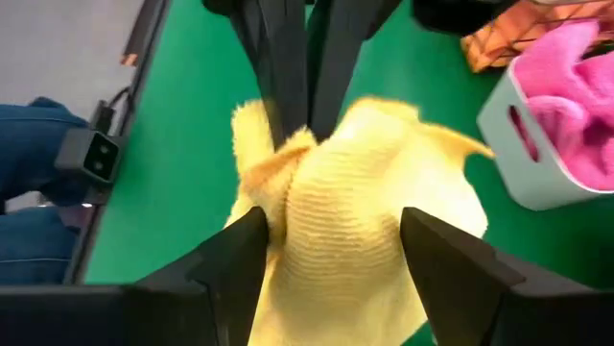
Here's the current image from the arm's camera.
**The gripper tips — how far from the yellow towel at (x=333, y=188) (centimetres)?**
2.2 cm in a straight line.

